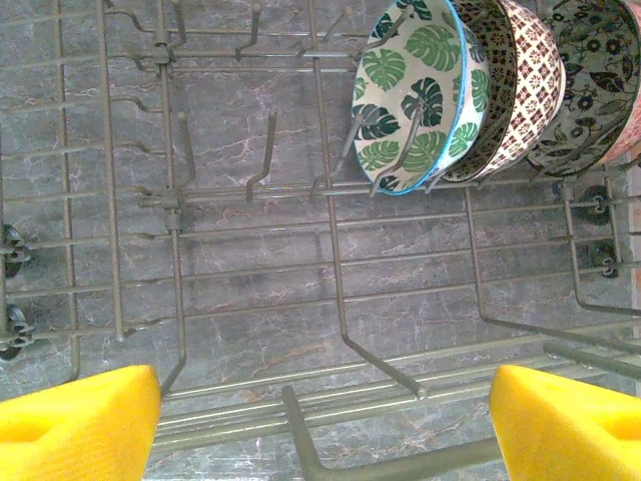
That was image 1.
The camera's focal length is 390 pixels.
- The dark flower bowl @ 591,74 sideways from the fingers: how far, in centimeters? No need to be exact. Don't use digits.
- right: twenty centimetres
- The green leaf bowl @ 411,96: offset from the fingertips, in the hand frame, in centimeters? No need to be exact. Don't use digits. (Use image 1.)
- right: seven centimetres; up: four centimetres; forward: twenty-five centimetres
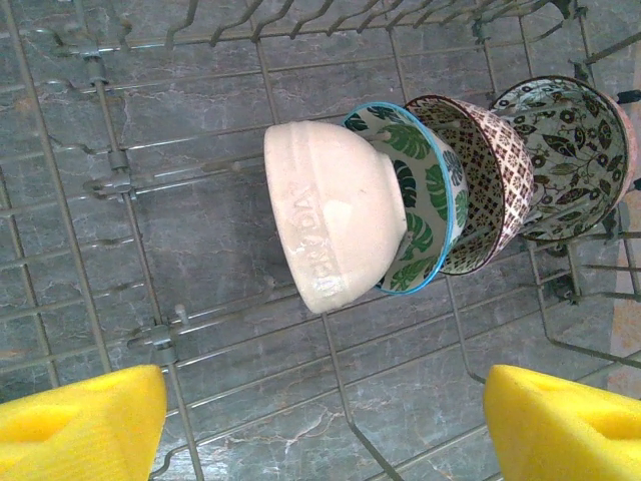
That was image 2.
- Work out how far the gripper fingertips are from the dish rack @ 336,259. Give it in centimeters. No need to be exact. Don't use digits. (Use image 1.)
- nineteen centimetres
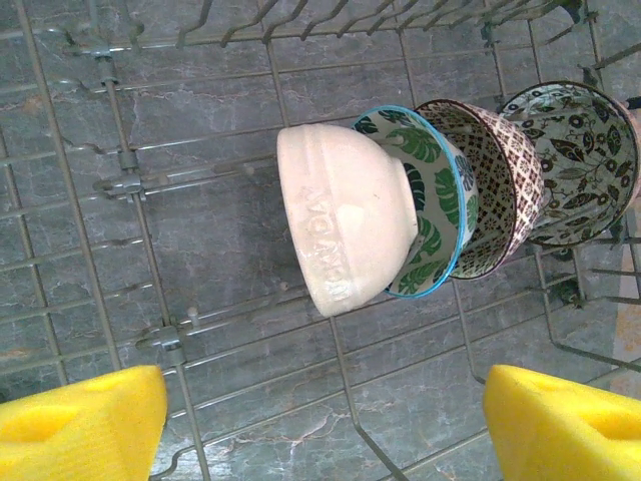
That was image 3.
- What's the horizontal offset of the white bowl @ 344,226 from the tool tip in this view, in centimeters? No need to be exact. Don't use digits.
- right: one centimetre
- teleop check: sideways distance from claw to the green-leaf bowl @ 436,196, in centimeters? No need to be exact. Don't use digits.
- right: eight centimetres
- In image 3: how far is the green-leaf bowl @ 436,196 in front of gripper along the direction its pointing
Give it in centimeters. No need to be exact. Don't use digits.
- nineteen centimetres
